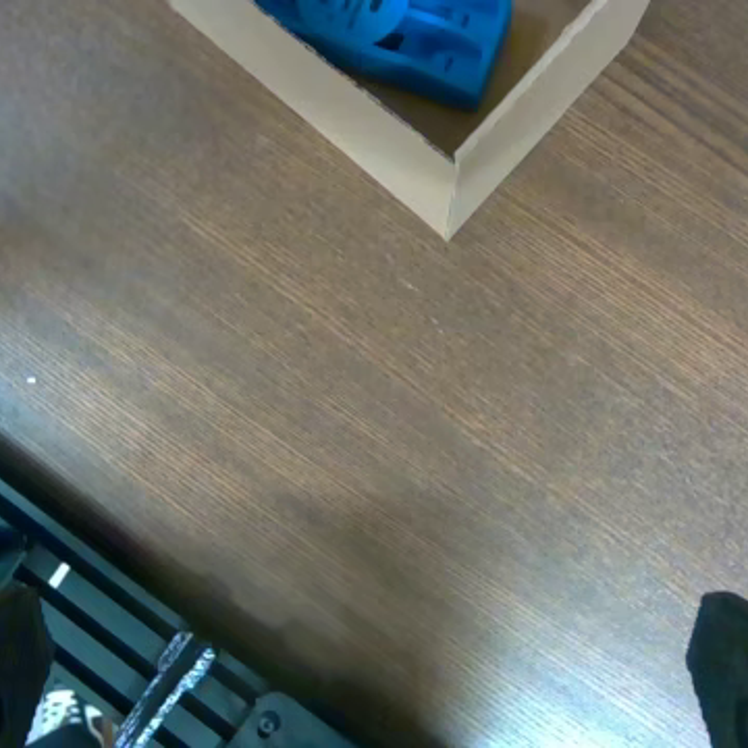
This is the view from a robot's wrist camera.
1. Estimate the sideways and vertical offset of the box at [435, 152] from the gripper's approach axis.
21 millimeters right, then 42 millimeters up
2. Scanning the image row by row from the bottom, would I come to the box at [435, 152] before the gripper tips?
nope
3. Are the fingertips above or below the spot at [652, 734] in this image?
above
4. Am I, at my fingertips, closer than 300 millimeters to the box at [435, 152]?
yep
